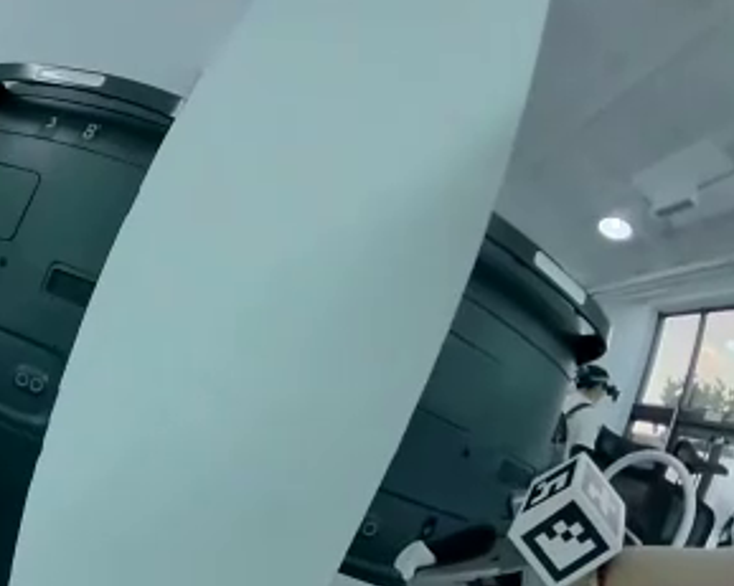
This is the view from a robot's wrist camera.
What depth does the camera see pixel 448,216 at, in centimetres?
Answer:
25.9 cm
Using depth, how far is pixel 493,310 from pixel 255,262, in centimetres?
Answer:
47.4 cm
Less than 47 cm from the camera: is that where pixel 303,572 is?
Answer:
Yep
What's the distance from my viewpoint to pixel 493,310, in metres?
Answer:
0.618 m
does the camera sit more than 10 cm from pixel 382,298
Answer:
Yep
